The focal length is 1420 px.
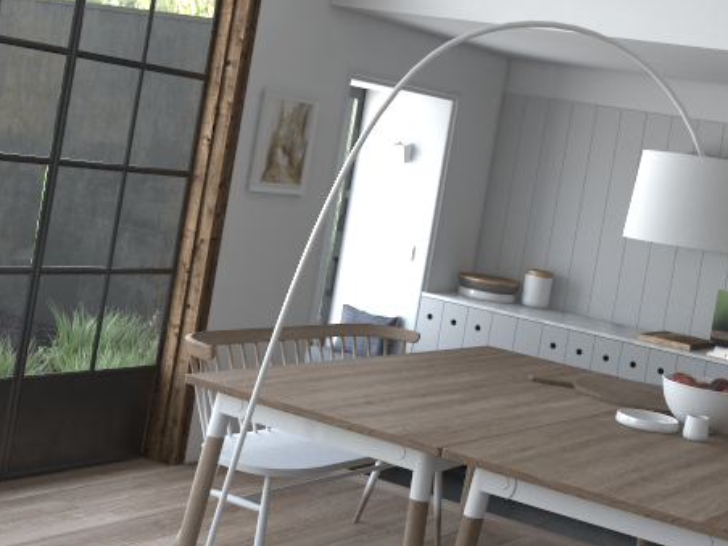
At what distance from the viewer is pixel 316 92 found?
676cm

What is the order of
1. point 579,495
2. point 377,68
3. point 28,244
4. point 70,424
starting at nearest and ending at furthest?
point 579,495 → point 28,244 → point 70,424 → point 377,68

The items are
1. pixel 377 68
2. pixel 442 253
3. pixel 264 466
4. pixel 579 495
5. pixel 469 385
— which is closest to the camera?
pixel 579 495

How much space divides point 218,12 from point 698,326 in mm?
3190

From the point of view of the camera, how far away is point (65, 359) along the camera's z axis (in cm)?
593

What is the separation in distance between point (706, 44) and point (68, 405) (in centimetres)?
300

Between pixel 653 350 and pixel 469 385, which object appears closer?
pixel 469 385

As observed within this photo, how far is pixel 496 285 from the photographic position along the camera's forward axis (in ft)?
26.2

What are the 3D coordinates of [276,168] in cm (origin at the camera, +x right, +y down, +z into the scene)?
(-40, -48, 658)

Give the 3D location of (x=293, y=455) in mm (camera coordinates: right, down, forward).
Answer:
(-232, 616, 4952)

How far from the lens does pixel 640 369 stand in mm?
7269

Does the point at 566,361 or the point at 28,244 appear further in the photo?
the point at 566,361

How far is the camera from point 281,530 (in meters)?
5.68

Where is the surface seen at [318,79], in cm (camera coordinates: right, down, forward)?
(-22, -92, 675)

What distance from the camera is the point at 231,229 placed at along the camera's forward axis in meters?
6.42

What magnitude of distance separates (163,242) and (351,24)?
147 cm

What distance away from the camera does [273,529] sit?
224 inches

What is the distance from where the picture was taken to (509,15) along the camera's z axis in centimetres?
619

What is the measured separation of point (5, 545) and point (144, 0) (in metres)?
2.23

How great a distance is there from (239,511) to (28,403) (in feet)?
3.09

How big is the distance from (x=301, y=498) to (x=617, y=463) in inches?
89.3

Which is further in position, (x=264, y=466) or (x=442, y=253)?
(x=442, y=253)

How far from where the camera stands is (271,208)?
6643 millimetres
